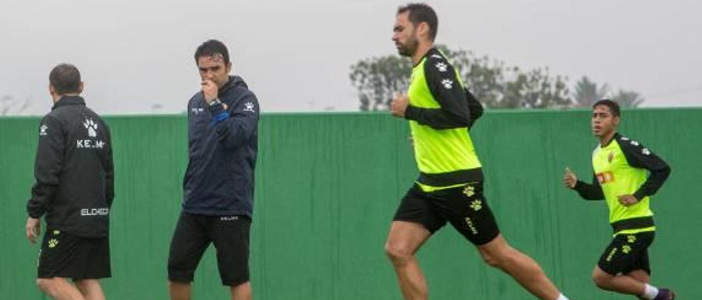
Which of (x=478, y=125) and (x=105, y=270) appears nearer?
(x=105, y=270)

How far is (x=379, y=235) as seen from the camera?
899 inches

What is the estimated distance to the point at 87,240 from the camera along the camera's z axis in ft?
52.0

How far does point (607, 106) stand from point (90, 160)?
5.39 metres

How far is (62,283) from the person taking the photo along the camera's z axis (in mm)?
15680

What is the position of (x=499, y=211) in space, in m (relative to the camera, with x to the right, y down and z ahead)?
(1.32, 0.55, 22.97)

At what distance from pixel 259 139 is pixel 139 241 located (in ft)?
4.57

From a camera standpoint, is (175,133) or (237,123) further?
(175,133)

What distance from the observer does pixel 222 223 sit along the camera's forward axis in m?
15.9

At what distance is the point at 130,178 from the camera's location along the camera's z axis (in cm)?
2259

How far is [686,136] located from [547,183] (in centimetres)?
132

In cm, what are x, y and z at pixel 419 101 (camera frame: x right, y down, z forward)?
(40, -28, 1479)

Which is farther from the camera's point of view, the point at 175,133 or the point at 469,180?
the point at 175,133

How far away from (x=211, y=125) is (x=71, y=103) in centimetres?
89

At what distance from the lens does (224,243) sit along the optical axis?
15.9 m

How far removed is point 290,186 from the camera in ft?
74.6

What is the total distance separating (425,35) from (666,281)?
8569 mm

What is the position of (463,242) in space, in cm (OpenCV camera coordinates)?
(100, 82, 2295)

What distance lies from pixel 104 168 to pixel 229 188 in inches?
34.1

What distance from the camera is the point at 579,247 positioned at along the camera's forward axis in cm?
2306

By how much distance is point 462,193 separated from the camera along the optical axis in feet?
48.3
